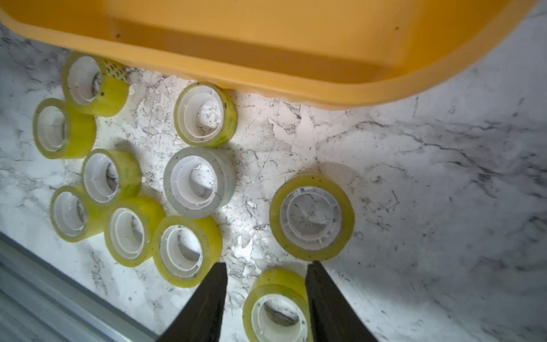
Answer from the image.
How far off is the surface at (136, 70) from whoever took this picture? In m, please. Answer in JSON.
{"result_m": 0.161}
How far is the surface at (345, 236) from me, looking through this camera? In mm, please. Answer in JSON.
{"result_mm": 112}
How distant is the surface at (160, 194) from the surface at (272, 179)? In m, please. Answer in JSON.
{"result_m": 0.096}
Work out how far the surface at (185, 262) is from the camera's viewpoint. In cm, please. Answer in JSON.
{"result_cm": 14.6}
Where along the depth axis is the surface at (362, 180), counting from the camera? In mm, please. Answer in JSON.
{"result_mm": 122}
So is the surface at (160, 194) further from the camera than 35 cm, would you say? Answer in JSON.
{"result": false}
